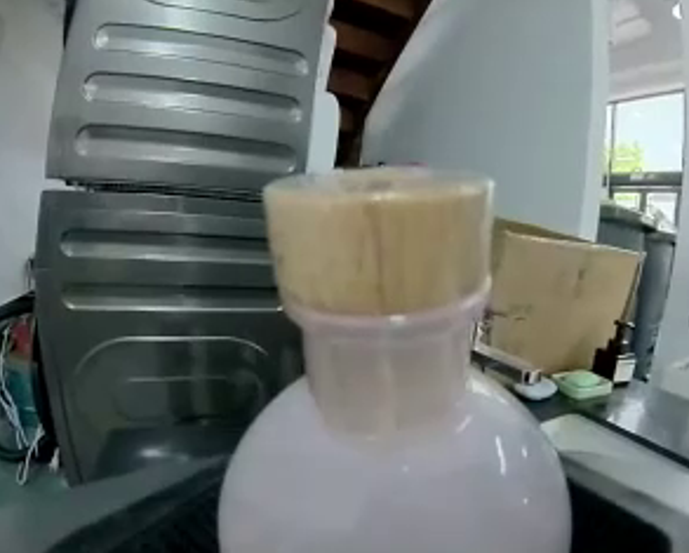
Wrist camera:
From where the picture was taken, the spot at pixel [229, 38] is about 0.580 meters away.
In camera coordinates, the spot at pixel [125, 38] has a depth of 0.517 meters.
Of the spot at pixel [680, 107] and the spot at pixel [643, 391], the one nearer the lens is the spot at pixel [643, 391].
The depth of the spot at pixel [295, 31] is 0.618 meters.
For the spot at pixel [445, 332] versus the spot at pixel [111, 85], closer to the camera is the spot at pixel [445, 332].
